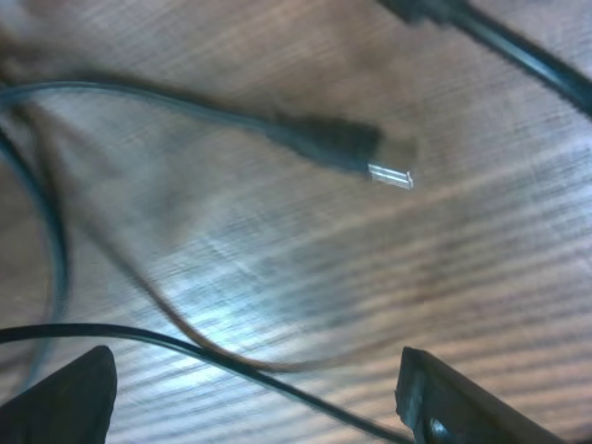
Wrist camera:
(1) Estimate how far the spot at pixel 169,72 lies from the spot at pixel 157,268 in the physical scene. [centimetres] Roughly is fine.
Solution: 5 cm.
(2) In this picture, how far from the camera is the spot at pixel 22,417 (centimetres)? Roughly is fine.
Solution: 6 cm.
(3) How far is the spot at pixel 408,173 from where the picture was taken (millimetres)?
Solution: 93 mm.
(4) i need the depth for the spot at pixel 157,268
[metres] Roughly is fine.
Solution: 0.11 m.
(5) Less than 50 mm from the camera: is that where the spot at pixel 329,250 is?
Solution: No.
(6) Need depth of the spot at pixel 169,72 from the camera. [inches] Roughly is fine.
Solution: 3 in.
